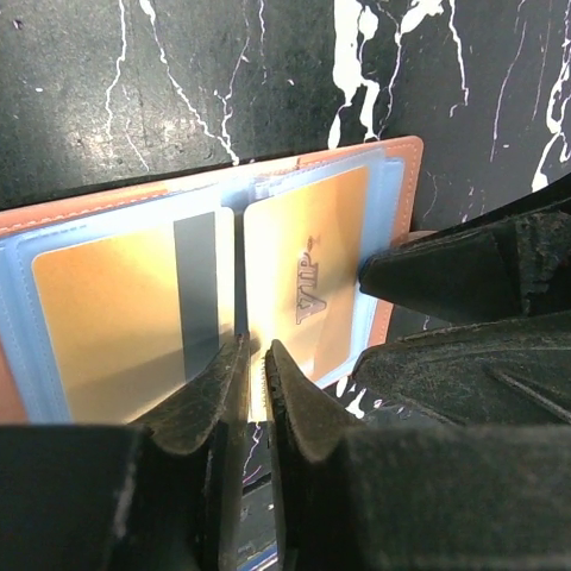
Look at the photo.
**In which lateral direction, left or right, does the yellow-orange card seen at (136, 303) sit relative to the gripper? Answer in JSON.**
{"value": "left"}

